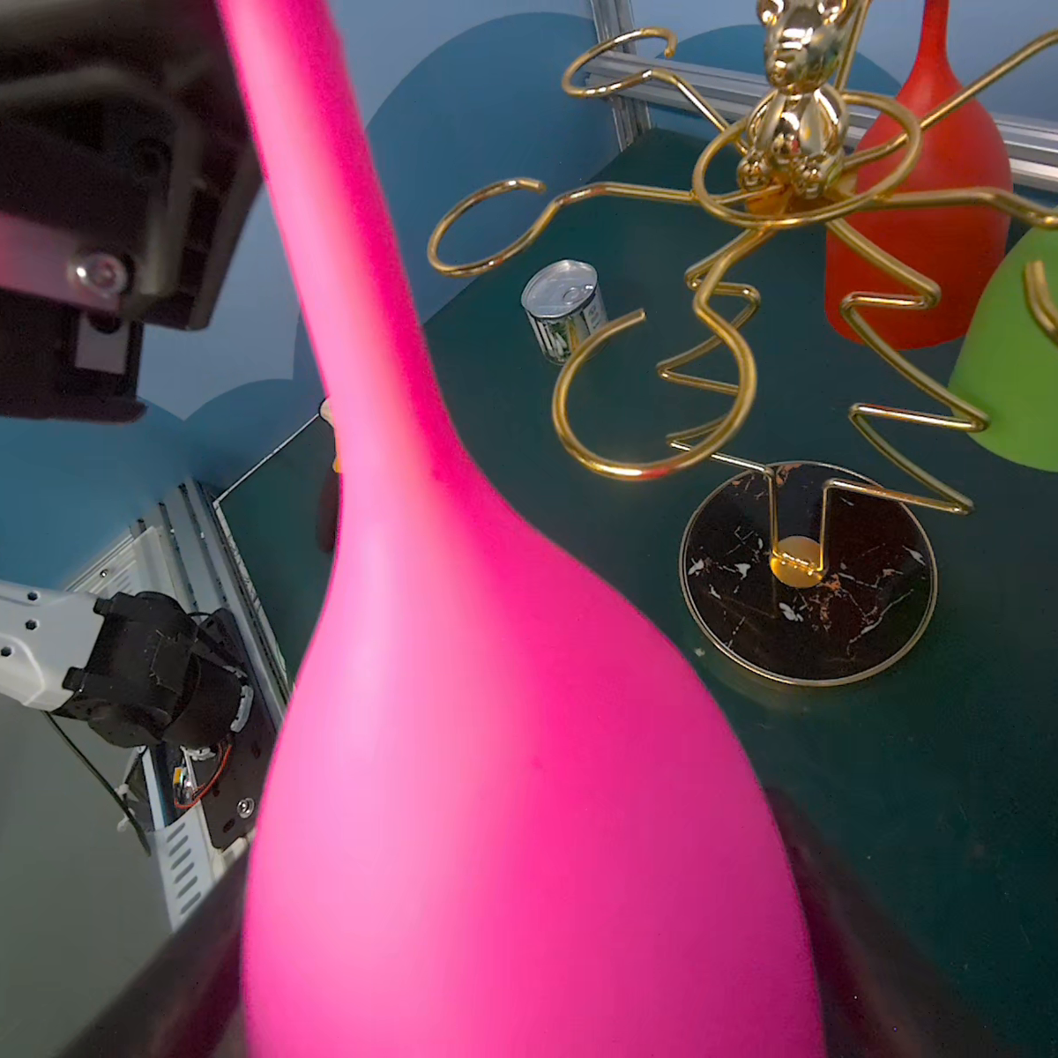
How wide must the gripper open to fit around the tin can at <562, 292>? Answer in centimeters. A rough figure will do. 7
